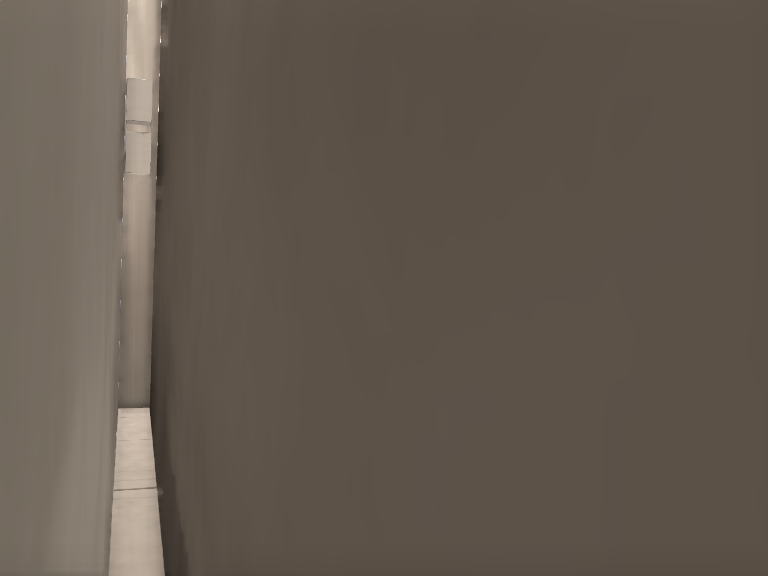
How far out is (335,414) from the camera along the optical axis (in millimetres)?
340

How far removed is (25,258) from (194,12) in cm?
112.5

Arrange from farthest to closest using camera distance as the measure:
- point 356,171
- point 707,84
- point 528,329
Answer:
point 356,171
point 528,329
point 707,84

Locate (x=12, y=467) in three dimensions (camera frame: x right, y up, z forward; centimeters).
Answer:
(-9.5, -4.6, 18.6)

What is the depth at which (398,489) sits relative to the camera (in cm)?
26.0

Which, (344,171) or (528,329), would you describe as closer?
(528,329)

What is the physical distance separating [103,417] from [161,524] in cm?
97.0

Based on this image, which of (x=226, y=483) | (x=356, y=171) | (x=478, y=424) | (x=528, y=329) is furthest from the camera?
(x=226, y=483)

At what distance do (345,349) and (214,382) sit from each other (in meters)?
0.515

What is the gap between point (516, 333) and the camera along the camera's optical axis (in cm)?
18.4

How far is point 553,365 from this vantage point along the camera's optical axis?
0.168 m

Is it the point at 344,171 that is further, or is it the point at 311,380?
the point at 311,380

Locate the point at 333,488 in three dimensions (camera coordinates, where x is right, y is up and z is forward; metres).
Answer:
(-0.024, -0.094, 0.340)

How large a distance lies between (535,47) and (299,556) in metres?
0.317

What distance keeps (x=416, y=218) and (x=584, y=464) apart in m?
0.117

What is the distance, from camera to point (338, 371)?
33.7cm

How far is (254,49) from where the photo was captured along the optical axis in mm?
595

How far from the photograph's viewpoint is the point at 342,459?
327mm

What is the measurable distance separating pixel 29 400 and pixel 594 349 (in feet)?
0.537

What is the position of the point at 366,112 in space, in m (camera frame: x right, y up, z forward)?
(-0.007, 0.074, 0.306)

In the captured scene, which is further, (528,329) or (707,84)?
(528,329)

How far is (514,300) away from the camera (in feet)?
0.608

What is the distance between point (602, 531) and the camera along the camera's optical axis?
0.149m
